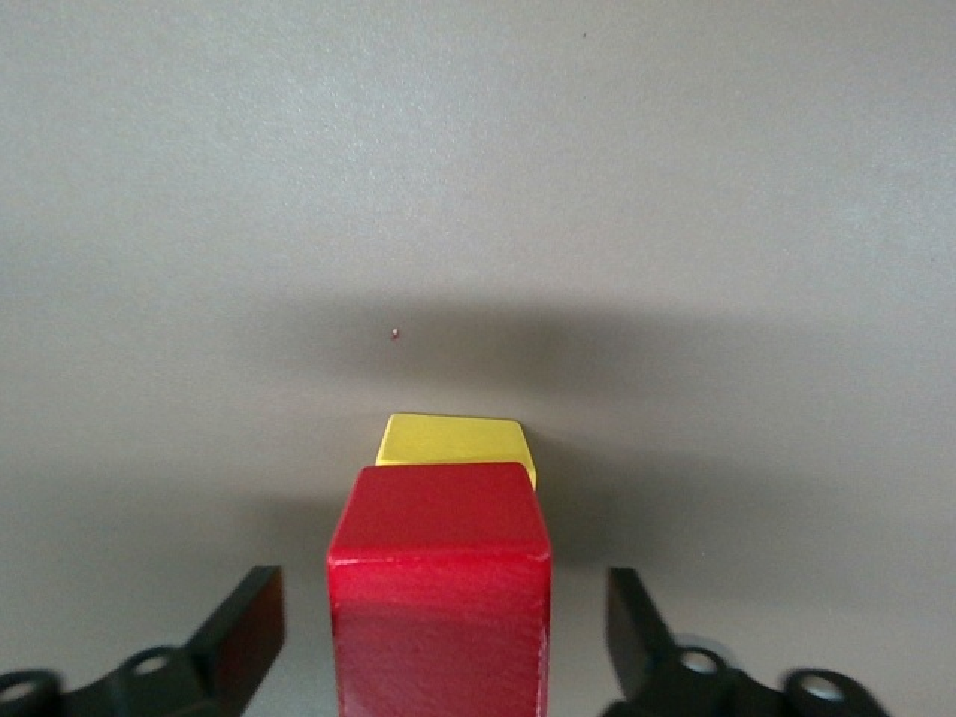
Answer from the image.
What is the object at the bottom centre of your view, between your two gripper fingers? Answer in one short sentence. It is a red block.
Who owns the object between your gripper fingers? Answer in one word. Unknown
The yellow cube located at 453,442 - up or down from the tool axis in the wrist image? Up.
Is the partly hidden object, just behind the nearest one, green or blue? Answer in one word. Yellow
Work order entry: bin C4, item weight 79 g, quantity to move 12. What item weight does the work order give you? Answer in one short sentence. The work order gives an item weight of 79 g.
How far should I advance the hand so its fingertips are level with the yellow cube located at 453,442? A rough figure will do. ~0.03m.
